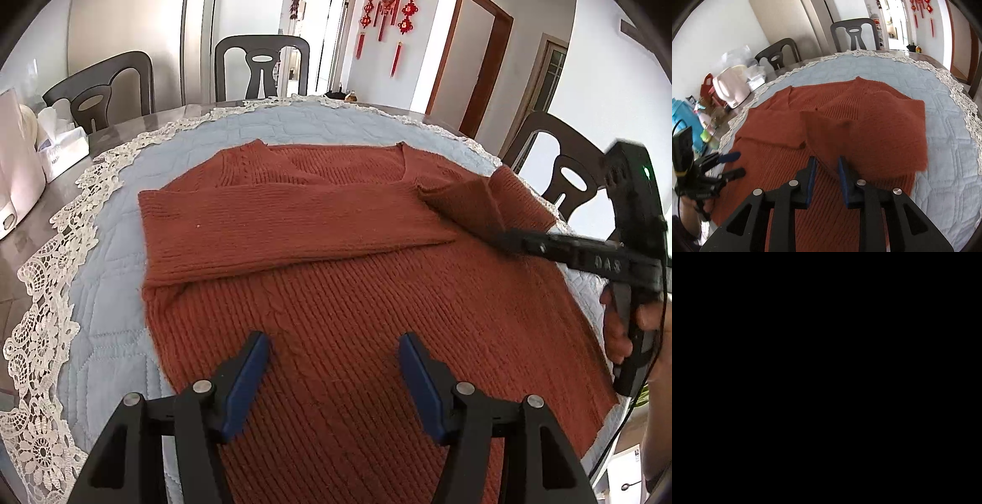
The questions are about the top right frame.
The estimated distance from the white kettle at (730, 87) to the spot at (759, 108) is 32 centimeters.
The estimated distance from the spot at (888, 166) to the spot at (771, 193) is 9 centimeters.
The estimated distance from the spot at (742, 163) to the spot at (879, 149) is 23 centimeters.
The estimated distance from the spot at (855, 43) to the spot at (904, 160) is 109 centimeters.
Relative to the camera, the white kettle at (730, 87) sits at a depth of 41 centimeters.
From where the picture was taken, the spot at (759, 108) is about 31 centimeters away.
